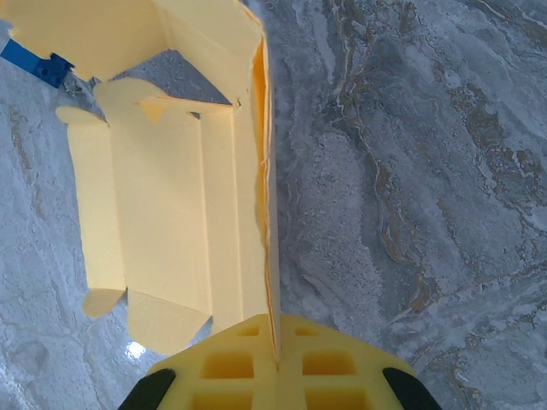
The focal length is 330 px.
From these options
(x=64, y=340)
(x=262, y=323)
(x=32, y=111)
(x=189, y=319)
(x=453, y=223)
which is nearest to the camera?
(x=262, y=323)

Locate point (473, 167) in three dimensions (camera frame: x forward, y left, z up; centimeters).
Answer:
(27.4, -16.5, 3.1)

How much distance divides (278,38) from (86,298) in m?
0.296

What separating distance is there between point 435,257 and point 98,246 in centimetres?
28.6

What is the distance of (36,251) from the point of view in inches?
12.37

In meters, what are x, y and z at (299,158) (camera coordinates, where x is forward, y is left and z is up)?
(0.293, -0.022, 0.041)

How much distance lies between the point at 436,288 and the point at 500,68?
19.3cm

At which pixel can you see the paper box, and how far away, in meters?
(171, 196), 0.237 meters

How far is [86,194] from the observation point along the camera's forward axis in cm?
28.4

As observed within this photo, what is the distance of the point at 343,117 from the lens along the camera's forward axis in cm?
29.2

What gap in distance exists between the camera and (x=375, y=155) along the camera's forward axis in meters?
0.285

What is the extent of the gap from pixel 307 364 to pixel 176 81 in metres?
0.304

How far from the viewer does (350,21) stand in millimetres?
300

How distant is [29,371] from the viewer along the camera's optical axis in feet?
0.990

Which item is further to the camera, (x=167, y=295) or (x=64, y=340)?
(x=64, y=340)

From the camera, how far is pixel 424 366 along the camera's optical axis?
0.860ft

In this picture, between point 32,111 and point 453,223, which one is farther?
point 32,111

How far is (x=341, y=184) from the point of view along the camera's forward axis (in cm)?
28.6
